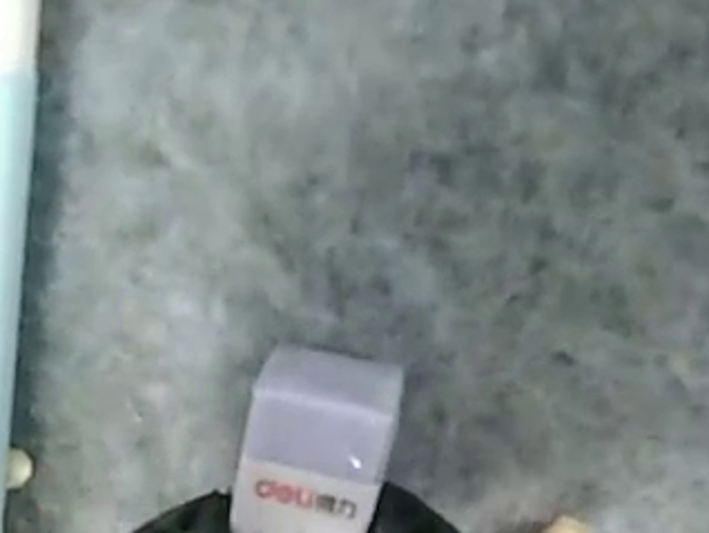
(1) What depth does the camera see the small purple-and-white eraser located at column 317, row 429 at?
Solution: 111 mm
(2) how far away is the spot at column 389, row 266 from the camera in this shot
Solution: 118 mm
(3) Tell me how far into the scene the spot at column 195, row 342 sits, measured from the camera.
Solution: 121 mm
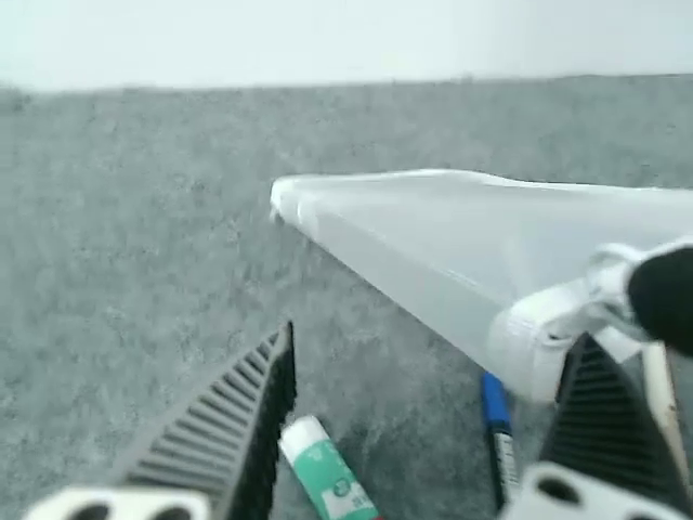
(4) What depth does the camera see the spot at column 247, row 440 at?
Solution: 87 mm
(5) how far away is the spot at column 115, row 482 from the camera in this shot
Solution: 76 mm
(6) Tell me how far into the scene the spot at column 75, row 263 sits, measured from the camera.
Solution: 316 mm
